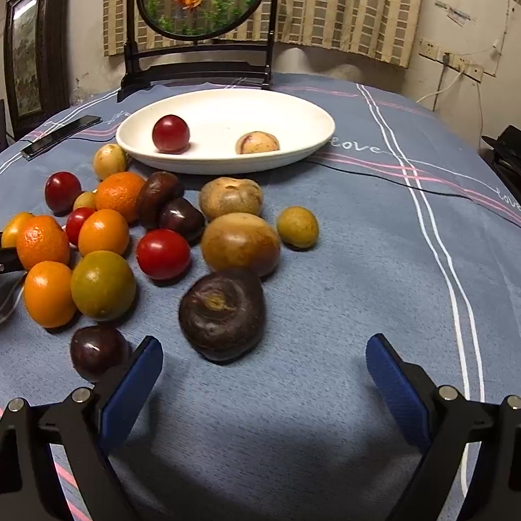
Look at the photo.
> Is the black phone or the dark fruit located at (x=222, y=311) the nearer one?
The nearer one is the dark fruit.
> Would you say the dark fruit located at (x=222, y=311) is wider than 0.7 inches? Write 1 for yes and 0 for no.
1
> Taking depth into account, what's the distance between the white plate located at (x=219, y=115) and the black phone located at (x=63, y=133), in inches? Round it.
About 11 inches, straight-line.
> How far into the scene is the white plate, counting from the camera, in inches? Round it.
Maybe 13 inches.
